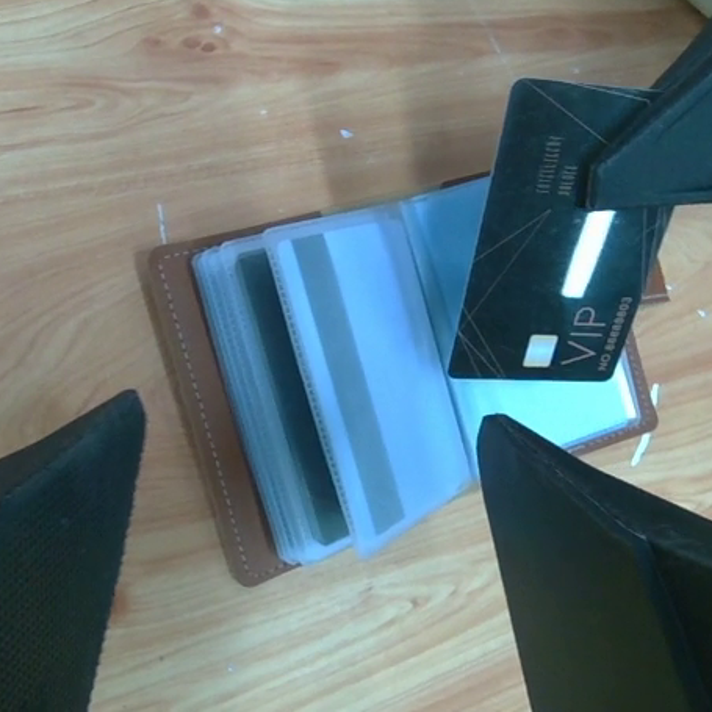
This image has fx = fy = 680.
Is the right half of the image free of the brown wallet at (176,298)? yes
If the dark rectangular plastic VIP card at (562,265) should be pushed away from the brown wallet at (176,298), do the fingers go on its right or left side in the camera image? left
If the gripper moved sideways into the dark rectangular plastic VIP card at (562,265), which side of the gripper, right or left, would lead into the contact, as the camera sees it? right
